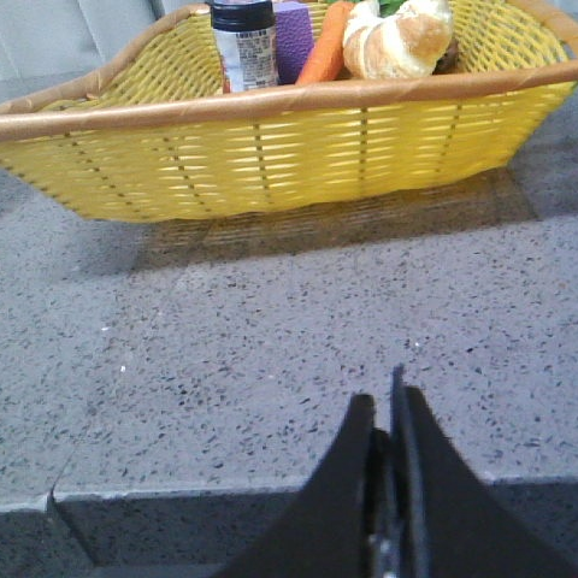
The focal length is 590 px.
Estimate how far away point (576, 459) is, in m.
0.18
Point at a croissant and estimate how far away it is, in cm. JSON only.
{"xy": [399, 41], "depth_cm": 43.8}
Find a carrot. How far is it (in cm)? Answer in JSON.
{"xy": [323, 46], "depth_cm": 49.7}
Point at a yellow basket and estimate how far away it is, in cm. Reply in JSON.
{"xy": [295, 149], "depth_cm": 26.2}
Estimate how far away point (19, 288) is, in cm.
29.8
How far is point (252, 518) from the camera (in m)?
0.19
